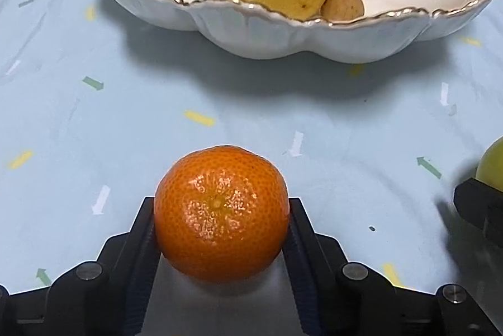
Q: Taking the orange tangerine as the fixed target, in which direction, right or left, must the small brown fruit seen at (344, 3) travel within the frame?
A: left
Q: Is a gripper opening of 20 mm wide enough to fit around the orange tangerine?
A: no
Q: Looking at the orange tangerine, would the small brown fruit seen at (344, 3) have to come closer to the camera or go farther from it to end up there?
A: closer
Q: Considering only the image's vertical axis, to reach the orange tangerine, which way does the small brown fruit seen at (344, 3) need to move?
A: down
